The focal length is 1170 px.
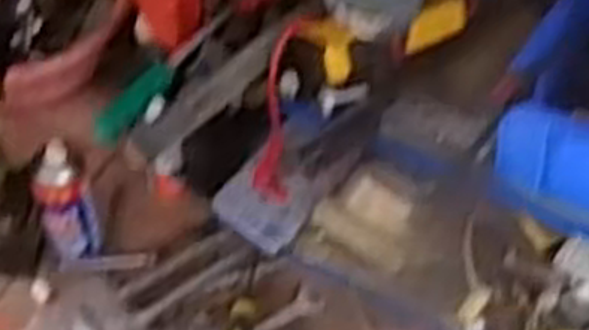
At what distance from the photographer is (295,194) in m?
1.363

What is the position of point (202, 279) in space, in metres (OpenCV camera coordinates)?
(-0.108, 0.137, 1.417)

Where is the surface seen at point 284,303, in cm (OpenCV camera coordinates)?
(-1.1, 16.2, 137.5)

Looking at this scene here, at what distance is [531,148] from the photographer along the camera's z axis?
106.7cm

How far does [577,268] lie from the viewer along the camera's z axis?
133.9cm

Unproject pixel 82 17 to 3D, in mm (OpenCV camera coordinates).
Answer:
(-271, -191, 1560)

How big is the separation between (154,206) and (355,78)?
39.8 centimetres

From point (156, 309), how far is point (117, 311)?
0.046 m

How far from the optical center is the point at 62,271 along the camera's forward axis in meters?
1.413

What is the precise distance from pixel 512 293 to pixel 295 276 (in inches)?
10.24

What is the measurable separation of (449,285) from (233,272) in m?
0.260

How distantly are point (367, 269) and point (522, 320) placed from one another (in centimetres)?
19.2

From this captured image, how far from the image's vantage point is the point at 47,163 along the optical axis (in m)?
1.312

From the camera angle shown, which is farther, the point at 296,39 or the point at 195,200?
the point at 195,200

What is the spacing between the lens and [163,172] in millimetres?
1468

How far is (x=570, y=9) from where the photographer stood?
1080mm

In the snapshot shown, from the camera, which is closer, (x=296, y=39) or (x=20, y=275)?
(x=296, y=39)

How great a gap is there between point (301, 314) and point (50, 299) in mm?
291

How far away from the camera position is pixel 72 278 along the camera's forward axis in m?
1.410

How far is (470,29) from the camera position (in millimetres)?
1181
